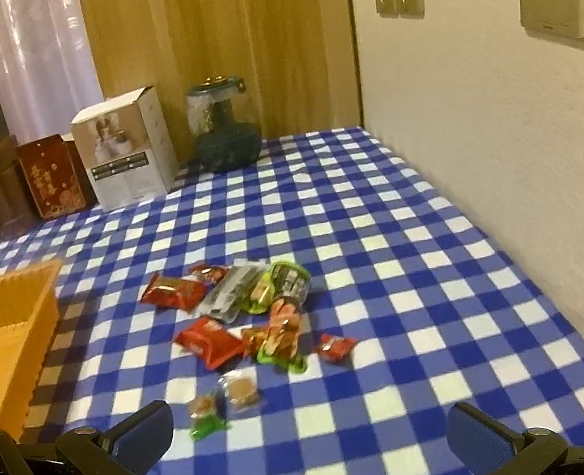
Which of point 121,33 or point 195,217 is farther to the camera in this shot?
point 121,33

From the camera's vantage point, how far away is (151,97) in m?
0.73

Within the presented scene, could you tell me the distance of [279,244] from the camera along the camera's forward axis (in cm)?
52.8

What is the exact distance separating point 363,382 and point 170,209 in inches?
18.45

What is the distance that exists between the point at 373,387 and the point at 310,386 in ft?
0.17

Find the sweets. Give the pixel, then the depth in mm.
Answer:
(241,390), 325 mm

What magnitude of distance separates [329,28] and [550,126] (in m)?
0.57

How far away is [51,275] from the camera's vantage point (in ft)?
1.47

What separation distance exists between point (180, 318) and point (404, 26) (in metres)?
0.51

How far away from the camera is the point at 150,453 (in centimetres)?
9.9

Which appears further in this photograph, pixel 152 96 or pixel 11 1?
pixel 11 1

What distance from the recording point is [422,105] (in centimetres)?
58.4

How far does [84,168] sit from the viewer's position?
75.8 cm

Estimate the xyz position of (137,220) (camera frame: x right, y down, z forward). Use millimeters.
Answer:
(-255, -33, 671)

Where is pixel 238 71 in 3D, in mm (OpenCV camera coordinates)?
(-106, -331, 793)

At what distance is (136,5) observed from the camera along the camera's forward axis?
0.69 metres

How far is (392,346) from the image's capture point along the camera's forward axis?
352mm

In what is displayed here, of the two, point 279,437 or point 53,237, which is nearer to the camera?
point 279,437
